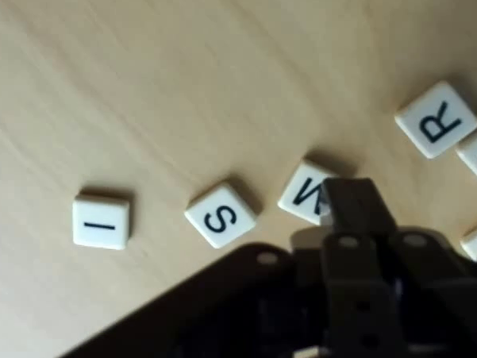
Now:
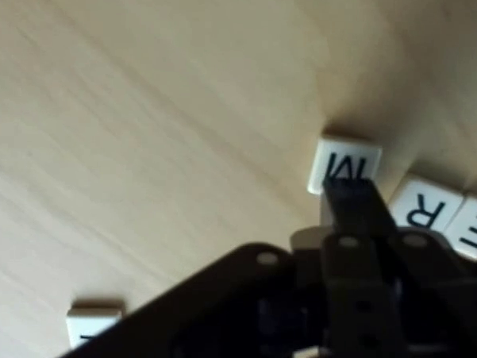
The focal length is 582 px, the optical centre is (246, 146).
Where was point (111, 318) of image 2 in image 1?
[119, 209]
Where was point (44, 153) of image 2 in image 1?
[79, 20]
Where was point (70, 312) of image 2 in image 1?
[77, 197]
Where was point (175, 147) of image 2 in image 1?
[213, 29]
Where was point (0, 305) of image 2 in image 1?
[7, 181]
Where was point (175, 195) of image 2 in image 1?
[204, 82]
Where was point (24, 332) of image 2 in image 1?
[27, 214]
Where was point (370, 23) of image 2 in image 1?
out of view
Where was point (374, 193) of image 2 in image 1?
on the gripper
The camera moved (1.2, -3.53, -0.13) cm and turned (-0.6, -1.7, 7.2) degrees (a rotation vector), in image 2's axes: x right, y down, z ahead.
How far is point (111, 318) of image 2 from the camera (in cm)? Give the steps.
Same point in image 1: (119, 209)
Lens distortion: small
Without the rotation = (119, 209) rotated by (0.6, 1.7, -7.2) degrees = (146, 217)
Shift in y = 217 − 318 = -101 px
Pixels from centre = 217 − 146 = 71 px
Depth = (focal length × move down − pixels from centre × move ahead) / shift = (582 × (-3.53) − 71 × (-0.13)) / (-101) = (-2054.46 − (-9.23)) / (-101) = -2045.23 / (-101) = 20.2 cm
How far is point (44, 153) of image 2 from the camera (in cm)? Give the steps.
Same point in image 1: (79, 20)
Lens distortion: small
Without the rotation = (79, 20) rotated by (0.6, 1.7, -7.2) degrees = (82, 35)
Shift in y = 35 − 153 = -118 px
Pixels from centre = 35 − 146 = -111 px
Depth = (focal length × move down − pixels from centre × move ahead) / shift = (582 × (-3.53) − (-111) × (-0.13)) / (-118) = (-2054.46 − 14.43) / (-118) = -2068.89 / (-118) = 17.5 cm
